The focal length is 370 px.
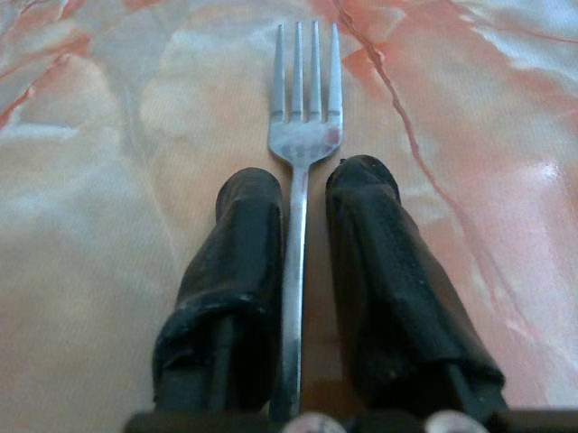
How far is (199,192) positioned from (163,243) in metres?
0.019

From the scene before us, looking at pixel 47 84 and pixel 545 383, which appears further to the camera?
pixel 47 84

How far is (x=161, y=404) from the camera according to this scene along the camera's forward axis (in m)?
0.061

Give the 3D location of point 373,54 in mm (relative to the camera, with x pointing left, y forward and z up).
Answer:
(-30, 132, 58)

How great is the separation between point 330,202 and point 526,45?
0.095 metres

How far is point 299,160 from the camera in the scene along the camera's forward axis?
4.93 inches

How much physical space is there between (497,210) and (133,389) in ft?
0.326

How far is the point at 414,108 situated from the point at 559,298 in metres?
0.068

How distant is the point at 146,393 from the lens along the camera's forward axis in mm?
78

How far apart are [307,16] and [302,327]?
12.0cm

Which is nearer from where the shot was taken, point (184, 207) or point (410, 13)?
point (184, 207)

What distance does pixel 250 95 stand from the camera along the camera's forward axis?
0.419 ft

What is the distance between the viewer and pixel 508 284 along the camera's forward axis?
0.283 feet

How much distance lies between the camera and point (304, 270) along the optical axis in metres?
0.101

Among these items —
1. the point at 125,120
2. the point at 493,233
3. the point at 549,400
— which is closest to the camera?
the point at 549,400

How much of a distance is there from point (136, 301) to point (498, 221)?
9.5 centimetres

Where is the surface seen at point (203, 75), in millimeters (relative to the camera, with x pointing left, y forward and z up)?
(32, 135, 51)

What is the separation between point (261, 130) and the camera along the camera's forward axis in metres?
0.121

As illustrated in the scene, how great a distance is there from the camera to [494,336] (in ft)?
0.270

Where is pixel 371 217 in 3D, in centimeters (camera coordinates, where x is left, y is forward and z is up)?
(-1.7, 7.8, -0.1)

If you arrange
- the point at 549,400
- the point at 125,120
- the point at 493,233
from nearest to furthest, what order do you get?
1. the point at 549,400
2. the point at 493,233
3. the point at 125,120

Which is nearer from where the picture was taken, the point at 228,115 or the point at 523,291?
the point at 523,291

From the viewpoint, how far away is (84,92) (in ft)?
0.448
